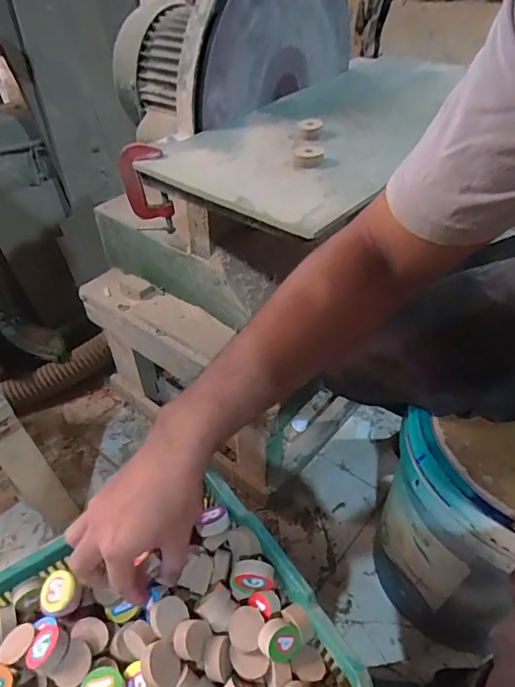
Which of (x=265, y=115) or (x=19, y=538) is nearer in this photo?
(x=265, y=115)

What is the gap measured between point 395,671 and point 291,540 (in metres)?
0.248

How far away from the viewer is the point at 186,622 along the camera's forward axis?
316mm

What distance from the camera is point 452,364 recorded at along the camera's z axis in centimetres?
50.0

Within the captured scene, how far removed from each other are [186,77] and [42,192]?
0.736 metres

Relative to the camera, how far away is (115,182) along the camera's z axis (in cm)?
119.7

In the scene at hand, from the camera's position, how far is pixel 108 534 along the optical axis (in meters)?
0.292

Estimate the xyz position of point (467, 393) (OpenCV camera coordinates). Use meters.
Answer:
(0.221, 0.056, 0.497)

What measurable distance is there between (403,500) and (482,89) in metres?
0.471

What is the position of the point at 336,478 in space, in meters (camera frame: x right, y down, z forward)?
(0.157, 0.278, 0.904)

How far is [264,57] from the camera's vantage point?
0.597 meters

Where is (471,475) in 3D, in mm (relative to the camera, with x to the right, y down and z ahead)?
(219, 139, 472)

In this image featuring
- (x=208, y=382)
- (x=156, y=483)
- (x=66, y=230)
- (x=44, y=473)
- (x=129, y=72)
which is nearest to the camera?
(x=156, y=483)

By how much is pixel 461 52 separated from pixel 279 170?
0.943 metres

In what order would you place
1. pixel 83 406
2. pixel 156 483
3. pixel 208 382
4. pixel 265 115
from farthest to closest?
pixel 83 406, pixel 265 115, pixel 208 382, pixel 156 483

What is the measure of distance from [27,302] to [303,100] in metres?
0.854

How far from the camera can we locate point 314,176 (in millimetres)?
458

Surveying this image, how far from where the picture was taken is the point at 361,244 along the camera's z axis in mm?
358

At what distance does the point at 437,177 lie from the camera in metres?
0.315

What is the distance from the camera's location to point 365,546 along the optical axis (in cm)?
79.2

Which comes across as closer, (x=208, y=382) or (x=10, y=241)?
(x=208, y=382)

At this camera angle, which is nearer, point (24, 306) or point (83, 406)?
point (83, 406)

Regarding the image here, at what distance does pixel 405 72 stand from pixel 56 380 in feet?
2.846
